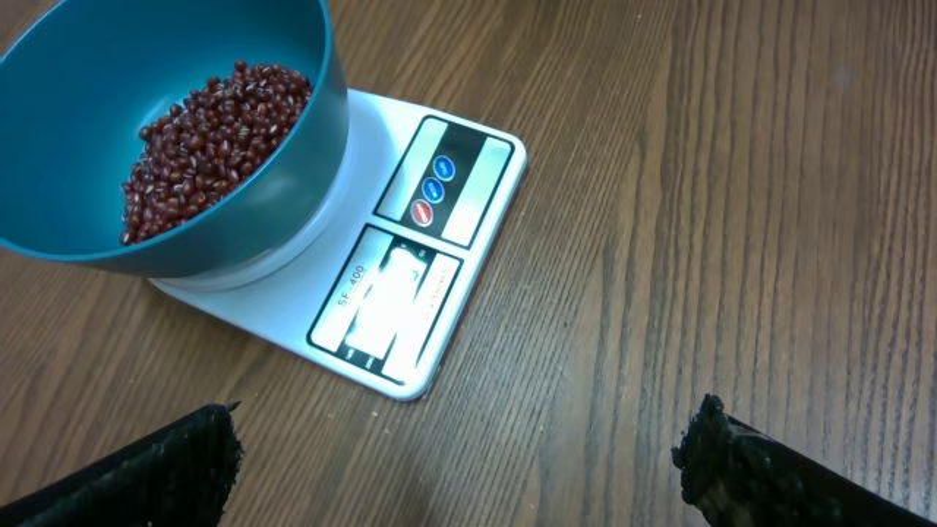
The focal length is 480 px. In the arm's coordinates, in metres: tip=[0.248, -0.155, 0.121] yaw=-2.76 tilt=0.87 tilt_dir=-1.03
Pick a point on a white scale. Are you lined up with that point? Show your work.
White scale: at (353, 294)
Where the gripper would land if it went straight down: (520, 452)
Gap right in the picture ≈ -0.079 m
Gap up in the picture ≈ 0.072 m
Picture right, in the arm's axes = (cos(yaw), sin(yaw)) = (cos(-2.76), sin(-2.76)) = (-0.928, -0.372)
Picture up, in the arm's axes = (-sin(yaw), cos(yaw)) = (0.372, -0.928)
Move = gap right × picture right + gap up × picture up = -0.079 × (-0.928, -0.372) + 0.072 × (0.372, -0.928) = (0.100, -0.037) m
Goal = tip + move = (0.248, -0.155) + (0.100, -0.037) = (0.348, -0.192) m
Distance to move = √(0.100² + (-0.037)²) = 0.107 m
Lined up (within 0.02 m)? 0.107 ≥ 0.02, so no
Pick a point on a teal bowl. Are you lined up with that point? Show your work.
Teal bowl: at (109, 60)
Where the gripper would land if it went straight down: (520, 452)
Gap right in the picture ≈ -0.205 m
Gap up in the picture ≈ 0.189 m
Picture right, in the arm's axes = (cos(yaw), sin(yaw)) = (cos(-2.76), sin(-2.76)) = (-0.928, -0.372)
Picture up, in the arm's axes = (-sin(yaw), cos(yaw)) = (0.372, -0.928)
Move = gap right × picture right + gap up × picture up = -0.205 × (-0.928, -0.372) + 0.189 × (0.372, -0.928) = (0.261, -0.099) m
Goal = tip + move = (0.248, -0.155) + (0.261, -0.099) = (0.509, -0.254) m
Distance to move = √(0.261² + (-0.099)²) = 0.279 m
Lined up (within 0.02 m)? 0.279 ≥ 0.02, so no
